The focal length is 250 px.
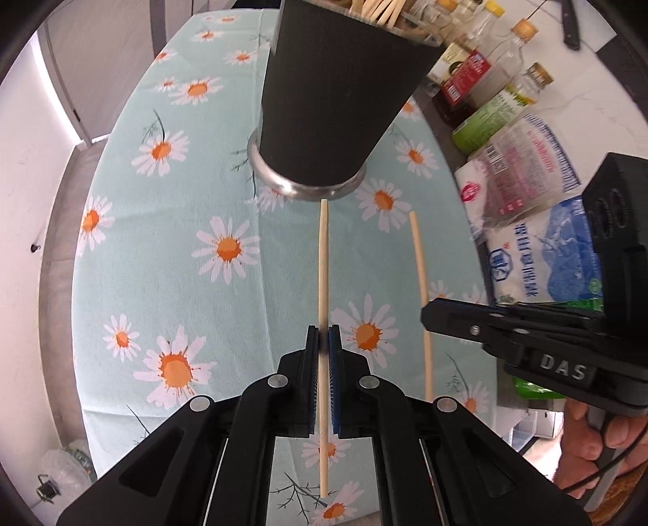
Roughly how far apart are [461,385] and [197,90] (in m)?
0.452

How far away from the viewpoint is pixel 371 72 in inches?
3.92

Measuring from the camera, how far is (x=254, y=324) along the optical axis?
0.585 feet

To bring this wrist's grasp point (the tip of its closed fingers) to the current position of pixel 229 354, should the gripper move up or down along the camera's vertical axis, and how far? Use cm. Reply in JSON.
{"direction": "down", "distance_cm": 2.7}

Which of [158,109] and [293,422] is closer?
[293,422]

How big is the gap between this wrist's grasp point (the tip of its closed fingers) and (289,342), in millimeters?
61

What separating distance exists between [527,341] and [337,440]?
16.4cm

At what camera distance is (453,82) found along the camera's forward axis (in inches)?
11.10

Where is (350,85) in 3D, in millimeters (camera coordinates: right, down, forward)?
(14, -102, 110)

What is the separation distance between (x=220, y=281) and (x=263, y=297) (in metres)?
0.035

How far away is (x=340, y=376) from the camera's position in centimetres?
8.3

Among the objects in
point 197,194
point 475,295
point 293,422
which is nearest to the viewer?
point 293,422

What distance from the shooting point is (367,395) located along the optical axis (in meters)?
0.073

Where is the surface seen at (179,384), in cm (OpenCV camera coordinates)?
(-10.9, 8.5, 14.9)

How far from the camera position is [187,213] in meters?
0.183

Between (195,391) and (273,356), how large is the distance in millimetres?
68

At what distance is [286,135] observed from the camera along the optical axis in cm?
15.9

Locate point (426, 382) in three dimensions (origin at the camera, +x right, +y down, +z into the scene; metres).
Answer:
(0.092, 0.103, 0.200)

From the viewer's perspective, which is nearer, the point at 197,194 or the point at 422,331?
the point at 197,194

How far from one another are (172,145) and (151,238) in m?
0.102

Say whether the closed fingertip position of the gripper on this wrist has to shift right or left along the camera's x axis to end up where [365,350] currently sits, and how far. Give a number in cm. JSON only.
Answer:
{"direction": "right", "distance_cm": 3.3}

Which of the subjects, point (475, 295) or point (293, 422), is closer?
point (293, 422)

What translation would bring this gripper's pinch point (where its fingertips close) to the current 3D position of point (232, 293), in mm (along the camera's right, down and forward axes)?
(-70, -18, 49)

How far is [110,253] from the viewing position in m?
0.154

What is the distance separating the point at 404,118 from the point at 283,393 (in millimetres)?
359

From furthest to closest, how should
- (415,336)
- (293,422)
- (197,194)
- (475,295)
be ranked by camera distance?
(475,295)
(415,336)
(197,194)
(293,422)

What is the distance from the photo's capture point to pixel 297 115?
0.139m
